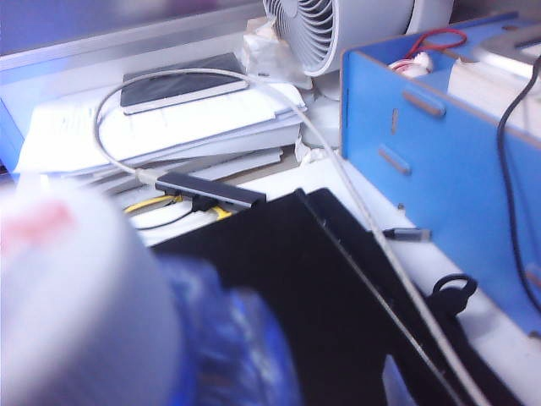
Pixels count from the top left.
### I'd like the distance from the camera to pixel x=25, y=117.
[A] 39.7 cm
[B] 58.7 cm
[B] 58.7 cm

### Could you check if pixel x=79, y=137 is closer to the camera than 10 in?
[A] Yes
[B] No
[B] No

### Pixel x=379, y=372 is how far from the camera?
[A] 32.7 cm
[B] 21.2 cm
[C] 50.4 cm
[B] 21.2 cm

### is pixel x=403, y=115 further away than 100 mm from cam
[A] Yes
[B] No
[A] Yes

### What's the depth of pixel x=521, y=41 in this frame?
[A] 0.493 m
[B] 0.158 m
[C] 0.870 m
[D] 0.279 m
[D] 0.279 m

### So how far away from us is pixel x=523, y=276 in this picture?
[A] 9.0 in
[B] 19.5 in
[A] 9.0 in

